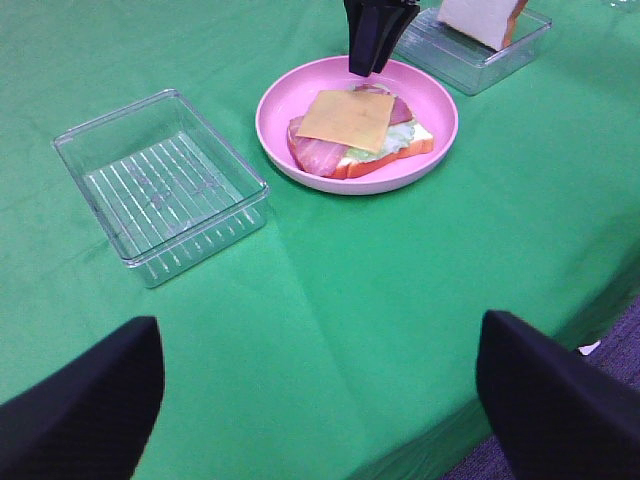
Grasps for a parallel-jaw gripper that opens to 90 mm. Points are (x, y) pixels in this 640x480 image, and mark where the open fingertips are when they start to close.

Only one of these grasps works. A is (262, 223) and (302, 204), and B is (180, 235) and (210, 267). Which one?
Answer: B

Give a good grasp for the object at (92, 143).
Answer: [[198, 168], [245, 147]]

